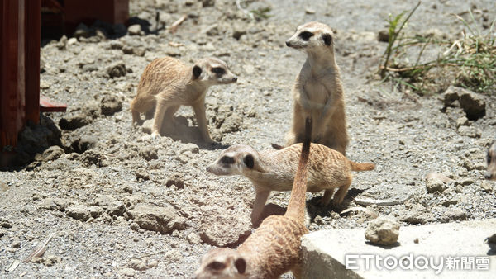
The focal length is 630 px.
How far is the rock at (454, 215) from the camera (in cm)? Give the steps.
Opposite edges: (443, 215), (467, 214)
Physical span: about 13.7 cm
Span in the image = sqrt((467 - 443)^2 + (215 - 214)^2) = 24 px
Depth = focal length * physical span / span in the image = 630 * 13.7 / 24 = 359.6 cm
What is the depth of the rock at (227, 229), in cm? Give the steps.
Opposite edges: (197, 229), (251, 229)
Physical span: about 28.2 cm
Span in the image = 251 - 197 = 54 px
Depth = focal length * physical span / span in the image = 630 * 28.2 / 54 = 329.0 cm
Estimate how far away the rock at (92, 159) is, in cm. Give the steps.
Opposite edges: (80, 157), (106, 159)
Physical span: about 18.1 cm
Span in the image = sqrt((106 - 80)^2 + (159 - 157)^2) = 26 px
Depth = focal length * physical span / span in the image = 630 * 18.1 / 26 = 438.6 cm
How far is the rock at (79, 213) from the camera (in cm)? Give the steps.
Opposite edges: (65, 209), (90, 215)
Physical span: about 13.9 cm
Span in the image = sqrt((90 - 65)^2 + (215 - 209)^2) = 26 px
Depth = focal length * physical span / span in the image = 630 * 13.9 / 26 = 336.8 cm
